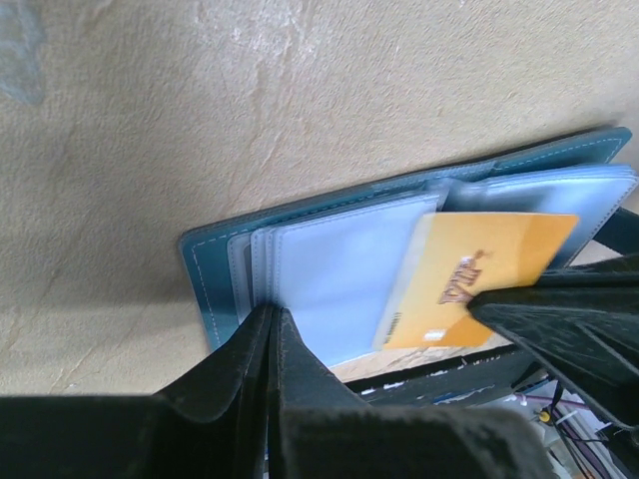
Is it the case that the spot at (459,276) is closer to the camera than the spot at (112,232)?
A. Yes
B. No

B.

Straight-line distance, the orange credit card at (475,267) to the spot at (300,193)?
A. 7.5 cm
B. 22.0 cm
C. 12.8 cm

A.

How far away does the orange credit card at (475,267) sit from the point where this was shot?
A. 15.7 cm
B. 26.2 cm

A.

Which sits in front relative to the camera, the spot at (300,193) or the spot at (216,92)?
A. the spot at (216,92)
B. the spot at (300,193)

A.

